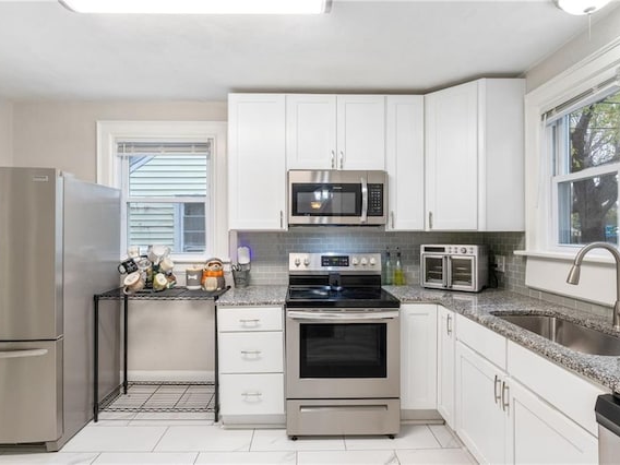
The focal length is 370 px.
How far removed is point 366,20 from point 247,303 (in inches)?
68.9

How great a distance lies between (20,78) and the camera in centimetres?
255

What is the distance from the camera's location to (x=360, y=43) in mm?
2093

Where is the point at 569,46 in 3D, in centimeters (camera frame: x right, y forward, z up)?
(146, 211, 105)

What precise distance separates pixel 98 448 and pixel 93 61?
2.37m

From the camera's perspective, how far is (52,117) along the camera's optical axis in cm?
301

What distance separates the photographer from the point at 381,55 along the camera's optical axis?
2.24 metres

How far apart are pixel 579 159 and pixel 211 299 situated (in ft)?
8.71

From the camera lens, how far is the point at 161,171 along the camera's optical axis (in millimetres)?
3128

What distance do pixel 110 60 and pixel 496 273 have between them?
10.0ft

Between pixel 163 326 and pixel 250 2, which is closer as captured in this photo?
pixel 250 2

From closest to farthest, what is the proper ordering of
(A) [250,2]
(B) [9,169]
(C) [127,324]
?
1. (A) [250,2]
2. (B) [9,169]
3. (C) [127,324]

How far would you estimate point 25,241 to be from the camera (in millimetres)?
2083

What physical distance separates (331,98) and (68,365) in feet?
8.10

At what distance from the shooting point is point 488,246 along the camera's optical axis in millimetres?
2986

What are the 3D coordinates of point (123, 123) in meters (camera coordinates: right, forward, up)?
(-1.54, 3.01, 0.89)

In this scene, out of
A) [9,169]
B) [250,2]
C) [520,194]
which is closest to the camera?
[250,2]

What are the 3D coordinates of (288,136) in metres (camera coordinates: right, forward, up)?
(-0.16, 2.68, 0.69)

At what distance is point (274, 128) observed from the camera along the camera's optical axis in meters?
2.68

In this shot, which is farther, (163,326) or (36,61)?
(163,326)

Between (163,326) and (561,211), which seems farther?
(163,326)

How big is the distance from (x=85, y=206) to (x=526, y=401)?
269 centimetres

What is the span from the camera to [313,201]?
8.67 feet
